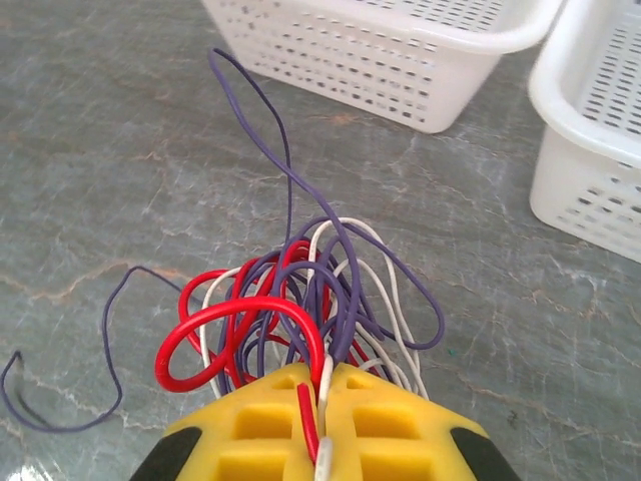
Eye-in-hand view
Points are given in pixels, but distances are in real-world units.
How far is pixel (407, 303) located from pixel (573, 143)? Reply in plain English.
approx 12.0 centimetres

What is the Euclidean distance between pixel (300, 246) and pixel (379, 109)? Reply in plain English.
I get 21.5 centimetres.

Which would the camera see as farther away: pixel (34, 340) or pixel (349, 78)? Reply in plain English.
It's pixel (349, 78).

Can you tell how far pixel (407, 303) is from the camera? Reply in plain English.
Estimated at 23.5 centimetres.

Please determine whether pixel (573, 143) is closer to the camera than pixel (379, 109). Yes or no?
yes

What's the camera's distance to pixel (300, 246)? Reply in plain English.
11.5 centimetres.

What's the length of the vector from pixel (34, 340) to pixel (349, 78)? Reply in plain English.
That's roughly 26.3 centimetres.

